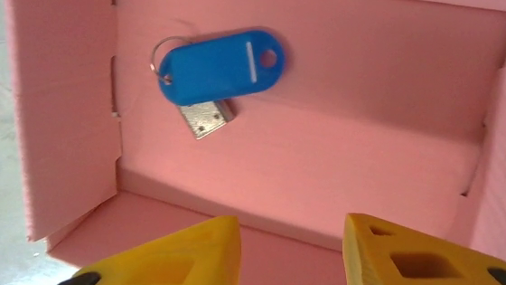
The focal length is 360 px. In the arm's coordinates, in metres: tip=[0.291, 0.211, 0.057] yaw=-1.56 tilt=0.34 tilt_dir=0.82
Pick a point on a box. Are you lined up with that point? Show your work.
Box: pixel (418, 2)
Spot straight below the gripper: (319, 166)
Error right in the image ~ 0.032 m
Error up in the image ~ 0.060 m
Image right, in the arm's axes = (cos(yaw), sin(yaw)) = (cos(-1.56), sin(-1.56)) = (0.011, -1.000)
Image up, in the arm's axes = (-sin(yaw), cos(yaw)) = (1.000, 0.011)
Move = error right * image right + error up * image up = 0.032 * (0.011, -1.000) + 0.060 * (1.000, 0.011) = (0.060, -0.031) m
New position = tip + move = (0.291, 0.211) + (0.060, -0.031) = (0.351, 0.180) m
Length of the move = sqrt(0.060**2 + (-0.031)**2) = 0.068 m
Lined up (within 0.02 m)? 0.068 >= 0.02, so no
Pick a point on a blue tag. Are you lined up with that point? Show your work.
Blue tag: pixel (241, 63)
Spot straight below the gripper: (319, 166)
Error right in the image ~ -0.027 m
Error up in the image ~ 0.039 m
Image right, in the arm's axes = (cos(yaw), sin(yaw)) = (cos(-1.56), sin(-1.56)) = (0.011, -1.000)
Image up, in the arm's axes = (-sin(yaw), cos(yaw)) = (1.000, 0.011)
Move = error right * image right + error up * image up = -0.027 * (0.011, -1.000) + 0.039 * (1.000, 0.011) = (0.039, 0.027) m
New position = tip + move = (0.291, 0.211) + (0.039, 0.027) = (0.330, 0.238) m
Length of the move = sqrt(0.039**2 + 0.027**2) = 0.047 m
Lined up (within 0.02 m)? 0.047 >= 0.02, so no
